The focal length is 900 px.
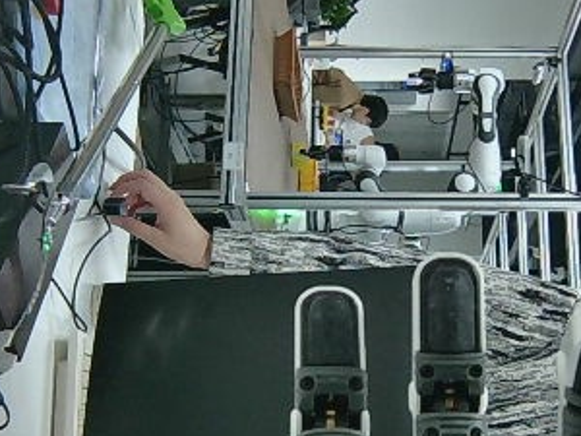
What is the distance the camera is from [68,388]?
103.8cm

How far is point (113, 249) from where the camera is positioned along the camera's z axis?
1277mm

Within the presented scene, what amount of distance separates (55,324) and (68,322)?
42mm

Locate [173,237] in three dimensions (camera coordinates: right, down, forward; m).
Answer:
(-0.160, 0.028, 1.263)

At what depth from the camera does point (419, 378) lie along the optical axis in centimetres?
22.5

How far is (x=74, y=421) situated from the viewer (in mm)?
1028

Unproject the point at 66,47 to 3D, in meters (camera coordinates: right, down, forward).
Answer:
(-0.227, -0.173, 0.966)

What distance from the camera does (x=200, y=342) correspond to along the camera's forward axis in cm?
85.5

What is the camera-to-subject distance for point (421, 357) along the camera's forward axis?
23.0 centimetres

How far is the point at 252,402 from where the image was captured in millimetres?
817

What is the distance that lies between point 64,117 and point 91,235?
0.278m

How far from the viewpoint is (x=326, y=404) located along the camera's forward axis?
0.221 metres

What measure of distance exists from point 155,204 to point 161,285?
35.6cm

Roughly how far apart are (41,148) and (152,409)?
249mm

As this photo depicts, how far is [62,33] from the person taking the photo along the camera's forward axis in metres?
0.956

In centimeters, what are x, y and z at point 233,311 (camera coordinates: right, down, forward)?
(-5.5, 9.0, 87.3)
